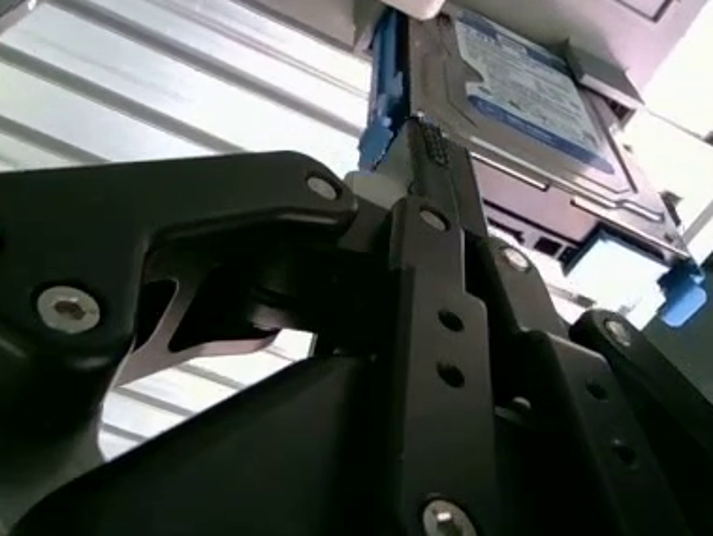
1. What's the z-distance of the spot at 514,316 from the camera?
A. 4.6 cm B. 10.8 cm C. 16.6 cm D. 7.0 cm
B
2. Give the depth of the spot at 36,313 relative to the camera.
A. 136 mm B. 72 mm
B
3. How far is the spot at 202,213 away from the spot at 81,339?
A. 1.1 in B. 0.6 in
A
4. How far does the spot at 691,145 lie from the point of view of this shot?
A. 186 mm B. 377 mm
B
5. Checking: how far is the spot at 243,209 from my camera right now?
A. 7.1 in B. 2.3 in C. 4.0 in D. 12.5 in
C
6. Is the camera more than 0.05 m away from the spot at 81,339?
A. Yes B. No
A
